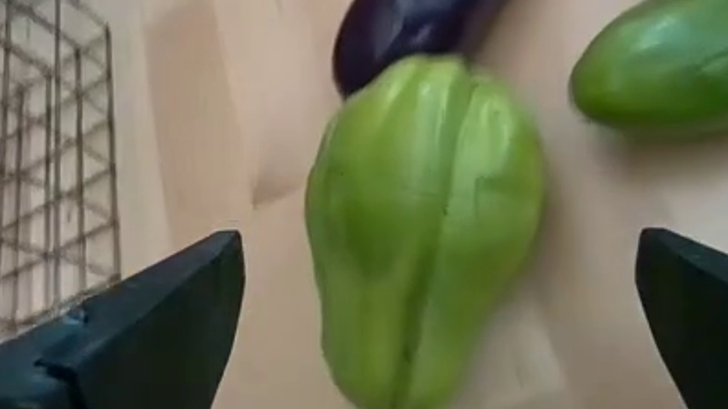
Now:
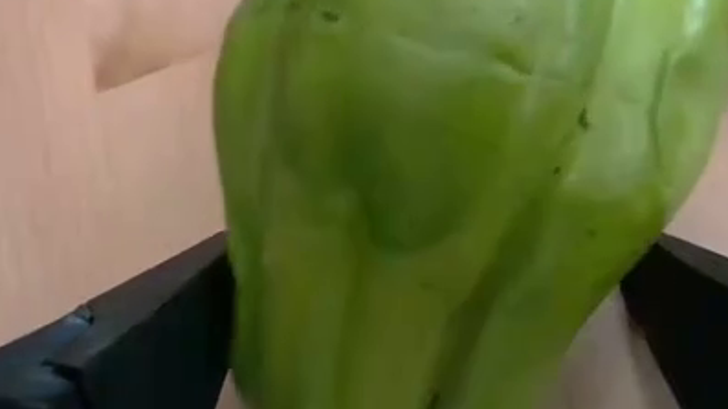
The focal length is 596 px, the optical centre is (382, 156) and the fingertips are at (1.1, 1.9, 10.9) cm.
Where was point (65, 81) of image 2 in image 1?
[236, 205]
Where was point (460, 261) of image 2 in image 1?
[397, 276]
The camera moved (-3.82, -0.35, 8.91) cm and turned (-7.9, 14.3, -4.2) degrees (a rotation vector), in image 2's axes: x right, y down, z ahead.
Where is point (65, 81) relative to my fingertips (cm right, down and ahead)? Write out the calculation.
In image 1: (236, 205)
Lens distortion: too large to triangulate
Estimated depth ≈ 14.3 cm
Right of the camera = (x − centre x) × depth ÷ focal length = (65 − 382) × 14.3 ÷ 596 = -7.6 cm
Down from the camera = (y − centre y) × depth ÷ focal length = (81 − 156) × 14.3 ÷ 596 = -1.8 cm
From the fingertips = (right, down, depth) − fingertips = (-7.6, -1.8, 14.3) − (1.1, 1.9, 10.9) = (-8.7, -3.7, 3.4) cm
Between the fingers? no
